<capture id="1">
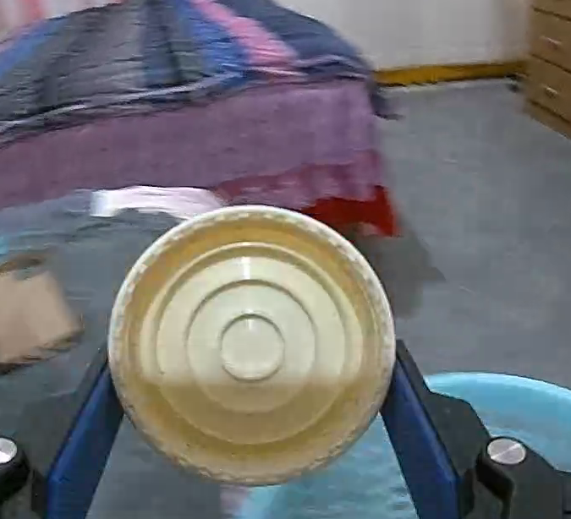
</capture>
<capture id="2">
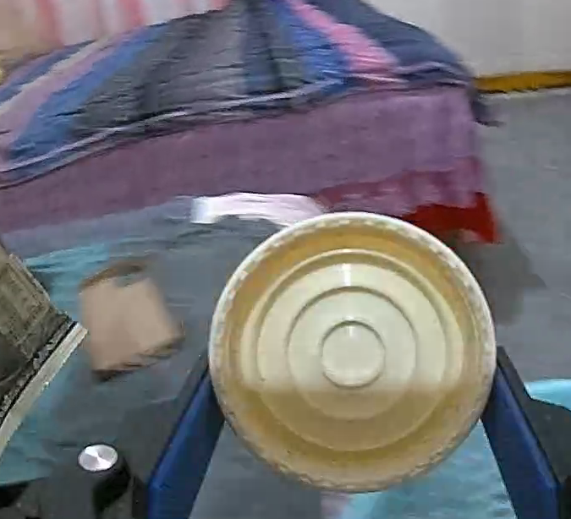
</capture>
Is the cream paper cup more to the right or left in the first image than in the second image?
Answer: Left.
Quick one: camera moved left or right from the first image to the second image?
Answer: Left.
